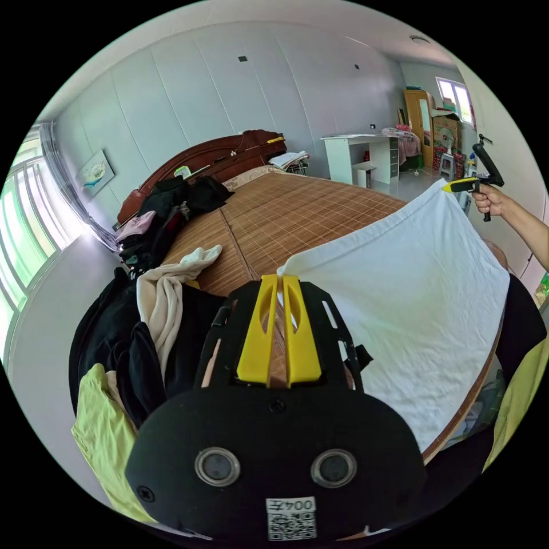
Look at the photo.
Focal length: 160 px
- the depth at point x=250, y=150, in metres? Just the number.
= 1.92
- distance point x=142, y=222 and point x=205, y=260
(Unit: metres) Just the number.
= 0.92
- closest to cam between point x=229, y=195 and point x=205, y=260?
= point x=205, y=260
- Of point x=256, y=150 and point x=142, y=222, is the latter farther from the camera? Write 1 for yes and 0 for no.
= 0
